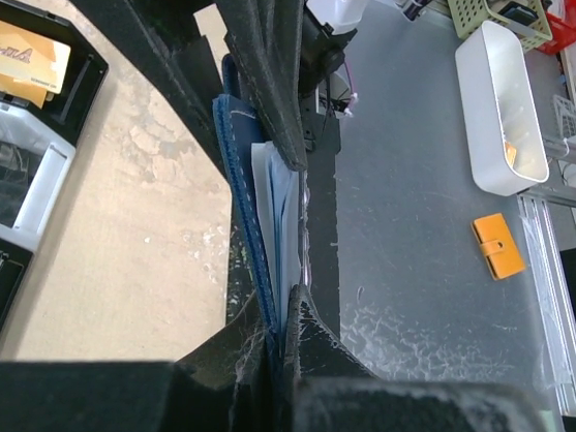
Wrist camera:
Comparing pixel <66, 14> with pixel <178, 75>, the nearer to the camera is pixel <178, 75>.
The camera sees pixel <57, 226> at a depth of 44.3 cm.
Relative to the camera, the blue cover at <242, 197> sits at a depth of 10.2 cm.
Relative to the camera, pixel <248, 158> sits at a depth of 10.7 cm.
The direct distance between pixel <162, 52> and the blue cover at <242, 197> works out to 5.0 cm.
